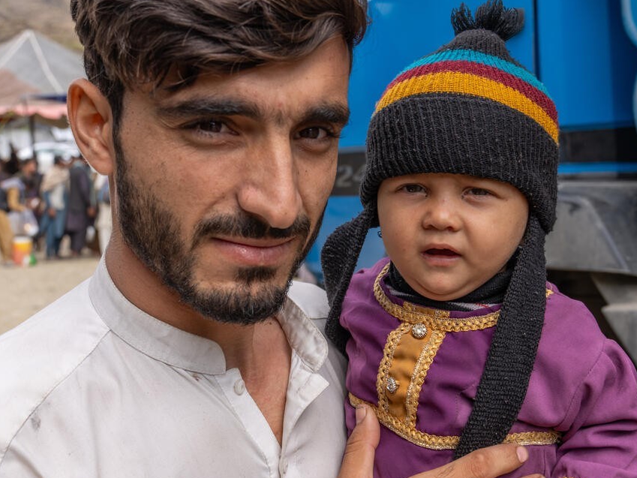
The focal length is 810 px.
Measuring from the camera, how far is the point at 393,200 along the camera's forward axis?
5.57 feet

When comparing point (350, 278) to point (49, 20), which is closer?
point (350, 278)

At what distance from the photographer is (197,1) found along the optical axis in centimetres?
122

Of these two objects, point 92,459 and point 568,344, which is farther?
point 568,344

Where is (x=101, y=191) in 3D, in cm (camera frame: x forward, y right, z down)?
(2221, -587, -128)

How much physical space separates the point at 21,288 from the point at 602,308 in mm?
10088

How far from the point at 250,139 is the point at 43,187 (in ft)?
41.6

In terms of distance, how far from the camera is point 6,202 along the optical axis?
42.2 feet

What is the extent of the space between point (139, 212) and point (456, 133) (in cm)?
63

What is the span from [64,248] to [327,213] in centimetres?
1248

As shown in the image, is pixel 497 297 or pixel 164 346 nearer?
pixel 164 346

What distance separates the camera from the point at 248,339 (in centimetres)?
150

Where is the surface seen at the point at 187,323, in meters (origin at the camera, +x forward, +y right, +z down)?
(1.40, -0.22, 0.14)

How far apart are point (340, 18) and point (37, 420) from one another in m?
0.80

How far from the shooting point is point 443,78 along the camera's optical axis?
1619mm

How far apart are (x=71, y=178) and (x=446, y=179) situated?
1166 centimetres

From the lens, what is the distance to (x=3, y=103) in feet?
49.1

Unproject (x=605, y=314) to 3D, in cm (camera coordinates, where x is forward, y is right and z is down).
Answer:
(196, 71, 18)

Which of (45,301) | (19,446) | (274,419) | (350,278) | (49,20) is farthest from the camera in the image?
(49,20)

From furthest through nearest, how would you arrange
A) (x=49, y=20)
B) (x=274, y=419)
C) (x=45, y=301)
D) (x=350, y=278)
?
(x=49, y=20) → (x=45, y=301) → (x=350, y=278) → (x=274, y=419)

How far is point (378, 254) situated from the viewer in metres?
2.88

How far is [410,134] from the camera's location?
1615 mm

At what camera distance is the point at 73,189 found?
12736 mm
